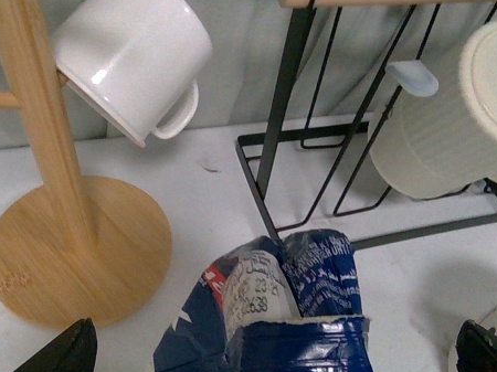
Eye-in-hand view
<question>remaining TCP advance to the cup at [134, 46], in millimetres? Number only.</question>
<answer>146</answer>
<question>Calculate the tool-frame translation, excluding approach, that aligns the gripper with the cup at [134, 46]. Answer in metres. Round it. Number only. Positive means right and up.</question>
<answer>(-0.05, 0.04)</answer>
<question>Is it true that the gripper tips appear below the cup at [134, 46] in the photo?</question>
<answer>yes</answer>
